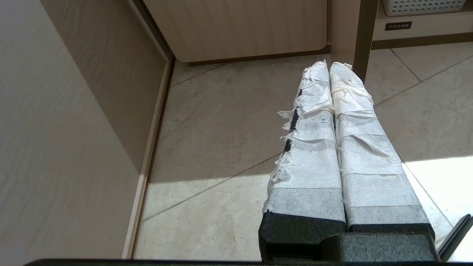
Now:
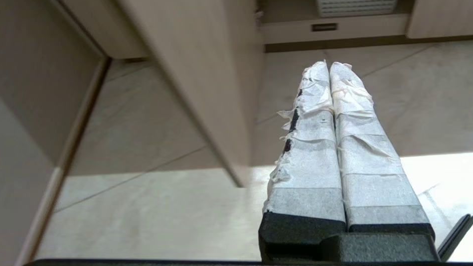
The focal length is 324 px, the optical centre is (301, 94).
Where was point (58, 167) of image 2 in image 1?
[142, 174]
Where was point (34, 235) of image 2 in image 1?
[129, 244]
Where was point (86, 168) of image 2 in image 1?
[167, 175]
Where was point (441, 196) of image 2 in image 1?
out of view
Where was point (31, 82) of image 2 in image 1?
[119, 88]
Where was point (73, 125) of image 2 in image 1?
[150, 131]
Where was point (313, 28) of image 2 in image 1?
[387, 27]
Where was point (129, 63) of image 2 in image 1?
[193, 66]
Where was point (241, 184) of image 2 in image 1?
hidden
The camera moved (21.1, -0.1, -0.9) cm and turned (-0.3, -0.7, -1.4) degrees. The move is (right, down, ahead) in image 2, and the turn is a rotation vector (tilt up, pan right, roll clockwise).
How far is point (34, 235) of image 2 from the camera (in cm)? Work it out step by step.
Match in image 1: (129, 244)
Lens distortion: small
Without the rotation = (129, 244) rotated by (0.3, 0.7, 1.4) degrees = (131, 237)
Shift in x = 131 - 34 = 97 px
Pixels from centre = 131 - 301 = -170 px
Depth = (focal length · move right - pixels from centre · move ahead) / shift = (324 · 21.1 - (-170) · (-0.9)) / 97 = (6836.4 - 153) / 97 = 6683.4 / 97 = 68.9 cm
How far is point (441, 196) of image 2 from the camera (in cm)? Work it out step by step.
Match in image 1: out of view, so can't triangulate
Depth ≈ 69.6 cm
